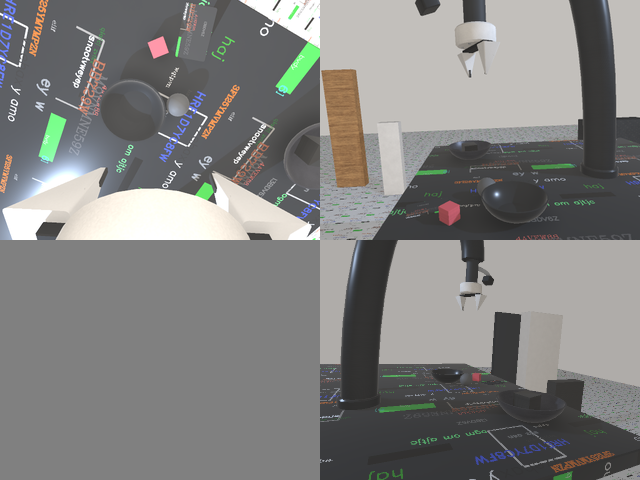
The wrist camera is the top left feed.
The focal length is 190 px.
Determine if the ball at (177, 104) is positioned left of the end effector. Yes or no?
no
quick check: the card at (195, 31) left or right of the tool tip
I'm going with right.
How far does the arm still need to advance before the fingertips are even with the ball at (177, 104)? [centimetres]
Approx. 21.5 centimetres.
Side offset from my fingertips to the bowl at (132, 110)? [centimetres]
Approximately 6.0 centimetres to the left.
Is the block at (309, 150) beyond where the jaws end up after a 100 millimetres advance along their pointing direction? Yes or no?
yes
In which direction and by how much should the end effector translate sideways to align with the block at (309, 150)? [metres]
I'd say 0.277 metres to the right.
